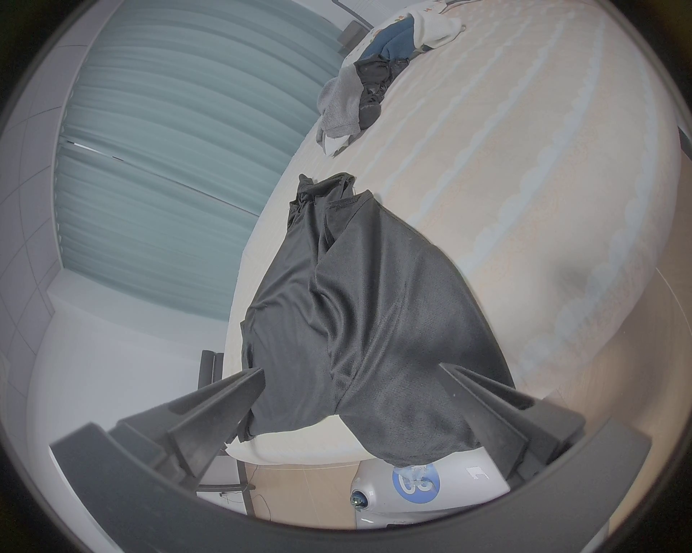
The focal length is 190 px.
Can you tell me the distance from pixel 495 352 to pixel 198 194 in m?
1.919

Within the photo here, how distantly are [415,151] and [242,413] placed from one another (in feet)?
0.947

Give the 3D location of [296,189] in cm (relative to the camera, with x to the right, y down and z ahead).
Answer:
(-17.4, -30.6, 60.5)

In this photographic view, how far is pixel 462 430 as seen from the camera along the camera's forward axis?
0.087 metres

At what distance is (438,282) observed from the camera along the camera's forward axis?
0.437ft

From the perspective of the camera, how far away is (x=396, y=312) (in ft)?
0.504

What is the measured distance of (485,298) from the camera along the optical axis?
10.6 centimetres

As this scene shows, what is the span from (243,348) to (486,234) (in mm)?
628

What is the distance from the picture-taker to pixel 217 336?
7.001ft

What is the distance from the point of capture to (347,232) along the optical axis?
220 millimetres

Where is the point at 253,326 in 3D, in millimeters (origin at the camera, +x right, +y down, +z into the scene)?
(-265, 141, 493)

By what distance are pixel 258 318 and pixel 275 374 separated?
0.207 metres

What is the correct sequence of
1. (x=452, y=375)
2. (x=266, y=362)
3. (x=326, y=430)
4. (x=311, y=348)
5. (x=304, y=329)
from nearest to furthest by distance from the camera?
(x=452, y=375)
(x=326, y=430)
(x=311, y=348)
(x=304, y=329)
(x=266, y=362)

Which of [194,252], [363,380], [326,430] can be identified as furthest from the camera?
[194,252]

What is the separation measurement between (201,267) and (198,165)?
1051 mm

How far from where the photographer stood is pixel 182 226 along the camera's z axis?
4.450 ft

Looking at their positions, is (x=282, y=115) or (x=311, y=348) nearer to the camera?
(x=311, y=348)

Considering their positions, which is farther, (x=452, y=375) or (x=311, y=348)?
(x=311, y=348)

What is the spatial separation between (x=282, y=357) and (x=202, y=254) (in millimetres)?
1915

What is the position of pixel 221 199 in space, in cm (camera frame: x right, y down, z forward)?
(-106.4, -66.8, 135.0)

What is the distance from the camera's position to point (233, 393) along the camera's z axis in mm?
61

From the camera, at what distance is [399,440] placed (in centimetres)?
11.1

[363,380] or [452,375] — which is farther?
[363,380]
